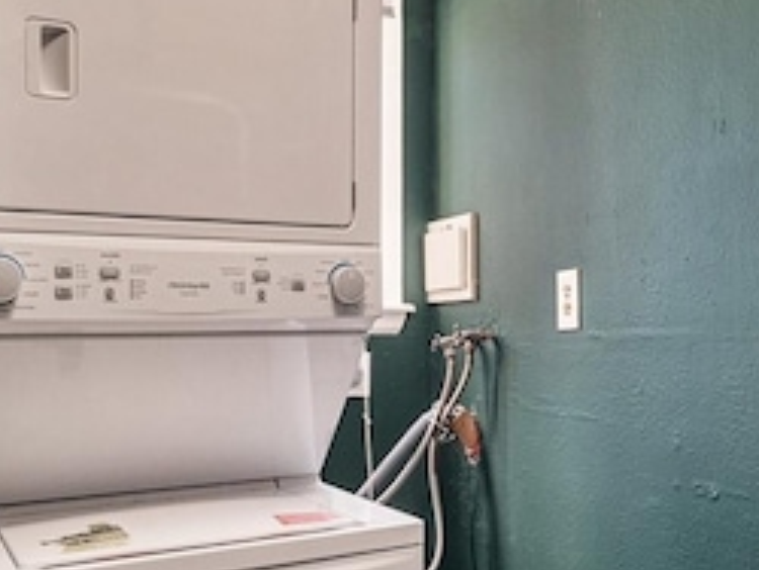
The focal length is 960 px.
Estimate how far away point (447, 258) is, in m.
2.88
